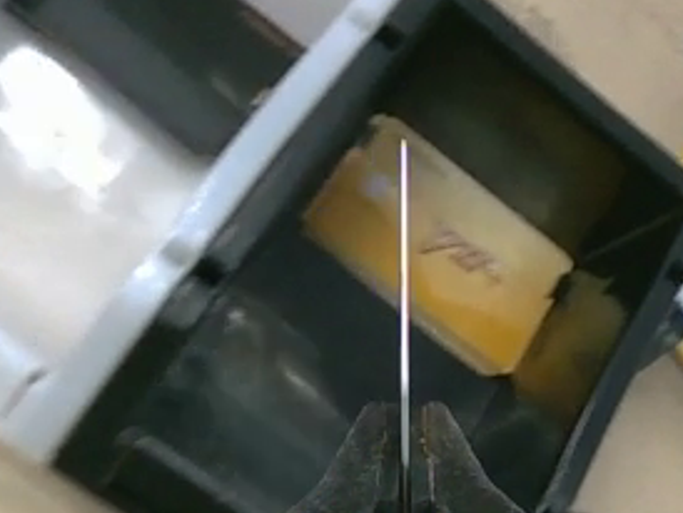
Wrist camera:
Looking at this photo, what's the depth of pixel (85,476)?

266 millimeters

depth check: pixel (11,427) vs pixel (454,75), which is farther

Pixel (454,75)

Find the real distance, not the image one, between pixel (85,476) and pixel (477,237).

161 millimeters

Find the depth of pixel (297,437).

317 millimeters

